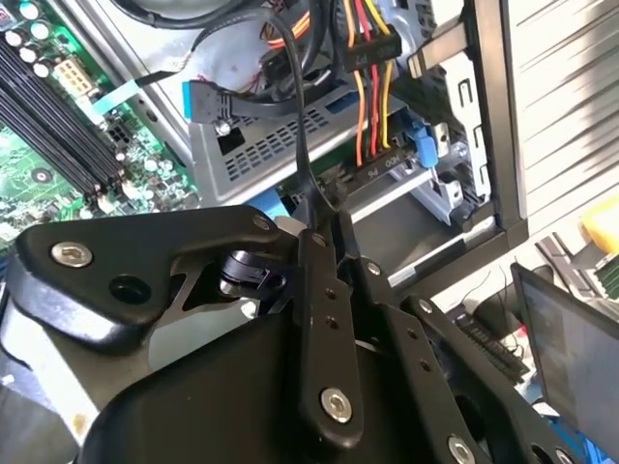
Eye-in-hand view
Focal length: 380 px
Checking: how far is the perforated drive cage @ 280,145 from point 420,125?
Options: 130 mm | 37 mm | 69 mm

69 mm

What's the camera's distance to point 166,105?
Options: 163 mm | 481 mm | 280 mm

280 mm

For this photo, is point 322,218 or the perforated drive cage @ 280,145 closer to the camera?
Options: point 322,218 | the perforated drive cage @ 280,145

point 322,218

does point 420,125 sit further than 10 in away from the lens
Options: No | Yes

No

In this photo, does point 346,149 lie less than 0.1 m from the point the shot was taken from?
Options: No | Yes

No

